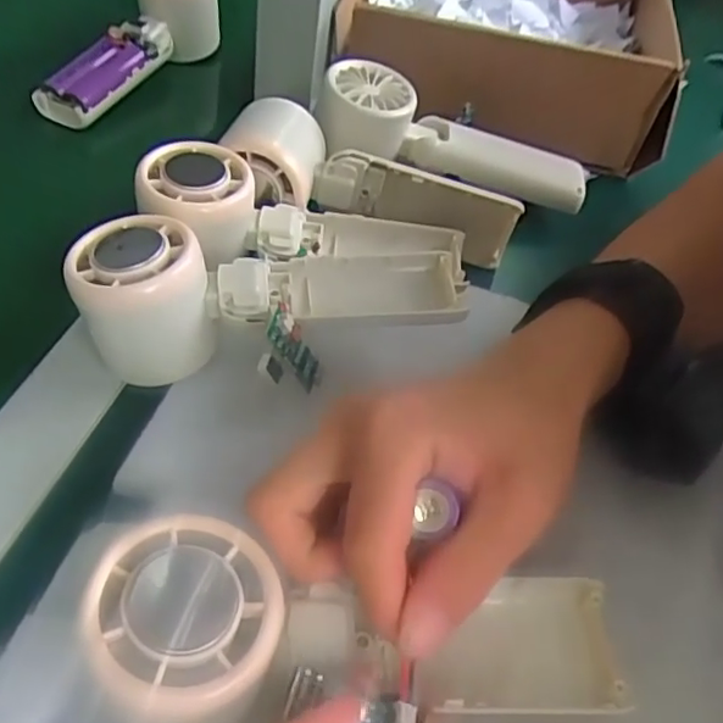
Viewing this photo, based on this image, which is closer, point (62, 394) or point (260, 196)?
point (62, 394)

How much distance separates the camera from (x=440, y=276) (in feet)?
1.066

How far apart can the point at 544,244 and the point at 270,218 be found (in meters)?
0.182

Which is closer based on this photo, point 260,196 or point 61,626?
point 61,626

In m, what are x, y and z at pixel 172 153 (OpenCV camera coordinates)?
(-0.091, -0.100, 0.331)

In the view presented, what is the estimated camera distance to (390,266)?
0.323 metres

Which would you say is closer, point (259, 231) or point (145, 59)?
point (259, 231)

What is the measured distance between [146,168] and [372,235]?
0.119 metres

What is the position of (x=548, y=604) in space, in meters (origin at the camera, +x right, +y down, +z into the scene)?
(0.063, 0.082, 0.233)

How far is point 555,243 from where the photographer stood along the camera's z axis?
1.442ft

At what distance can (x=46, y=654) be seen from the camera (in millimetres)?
213

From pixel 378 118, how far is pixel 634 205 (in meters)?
0.203

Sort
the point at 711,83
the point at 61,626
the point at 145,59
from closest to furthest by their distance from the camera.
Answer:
the point at 61,626 → the point at 145,59 → the point at 711,83

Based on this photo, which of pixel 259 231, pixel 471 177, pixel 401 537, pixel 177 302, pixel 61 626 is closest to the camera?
pixel 401 537

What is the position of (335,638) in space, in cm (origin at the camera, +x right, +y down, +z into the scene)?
(-0.8, 8.6, 20.7)

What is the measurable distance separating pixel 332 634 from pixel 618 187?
38.4cm

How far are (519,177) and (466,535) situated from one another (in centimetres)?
27.4

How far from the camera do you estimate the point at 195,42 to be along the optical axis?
0.502m

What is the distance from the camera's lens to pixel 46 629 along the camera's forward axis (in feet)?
0.717

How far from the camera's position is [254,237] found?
13.53 inches

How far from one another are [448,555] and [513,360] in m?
0.086

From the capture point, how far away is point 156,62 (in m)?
0.468

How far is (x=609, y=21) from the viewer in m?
0.584
